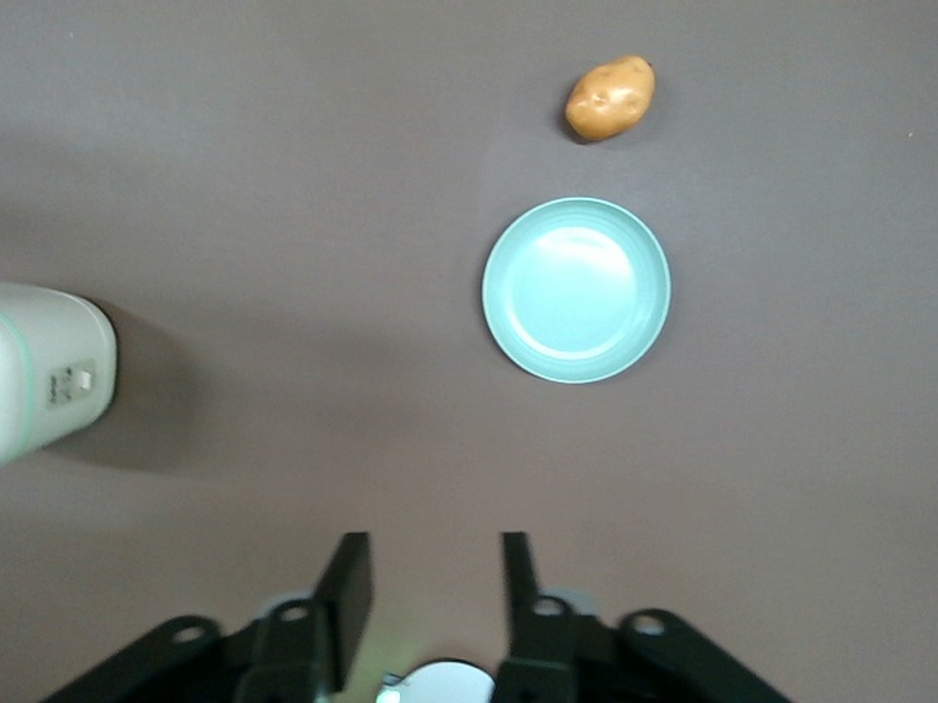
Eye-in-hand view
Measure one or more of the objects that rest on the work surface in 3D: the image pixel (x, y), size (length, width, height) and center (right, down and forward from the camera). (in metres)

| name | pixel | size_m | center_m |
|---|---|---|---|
| turquoise plate | [576, 290] | [0.194, 0.194, 0.021] | [0.115, -0.064, 0.615] |

